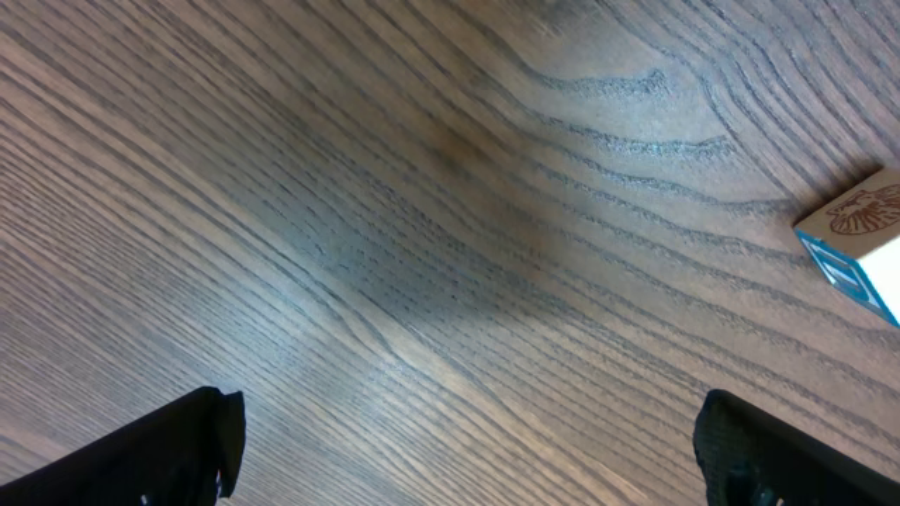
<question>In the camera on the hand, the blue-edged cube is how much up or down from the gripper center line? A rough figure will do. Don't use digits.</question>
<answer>up: two centimetres</answer>
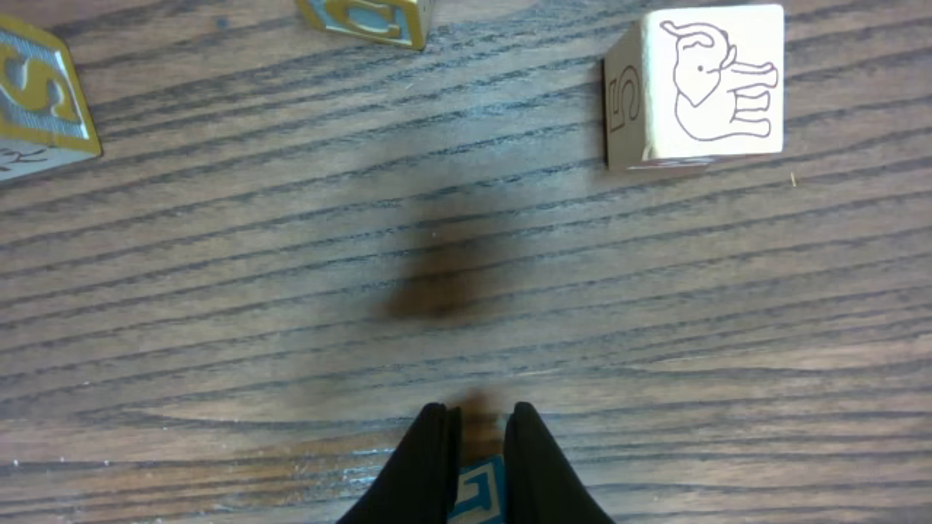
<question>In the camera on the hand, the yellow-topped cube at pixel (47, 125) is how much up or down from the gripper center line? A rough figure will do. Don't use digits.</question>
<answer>up: five centimetres</answer>
